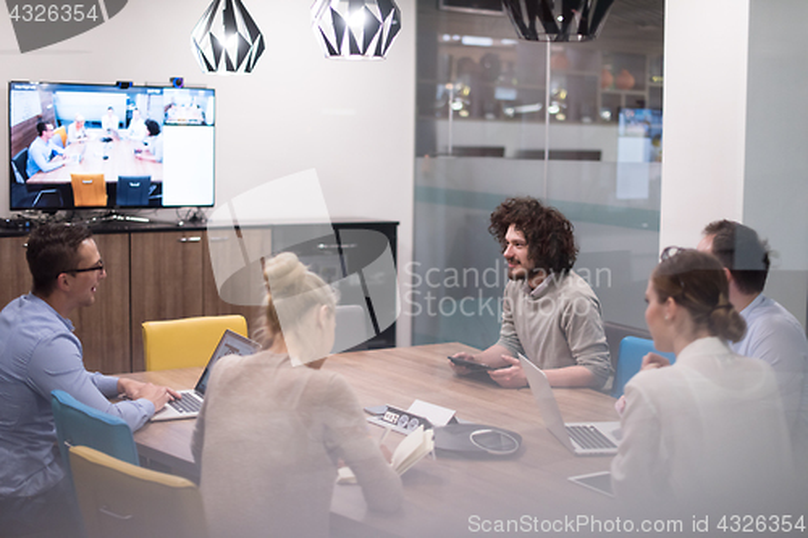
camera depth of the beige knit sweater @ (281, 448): 8.0 feet.
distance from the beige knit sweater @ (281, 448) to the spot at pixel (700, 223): 3.2 feet.
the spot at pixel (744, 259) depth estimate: 7.1 feet.
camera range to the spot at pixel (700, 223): 7.3 feet.
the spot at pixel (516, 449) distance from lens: 7.8 feet.
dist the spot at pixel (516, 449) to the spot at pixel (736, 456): 1.5 feet.
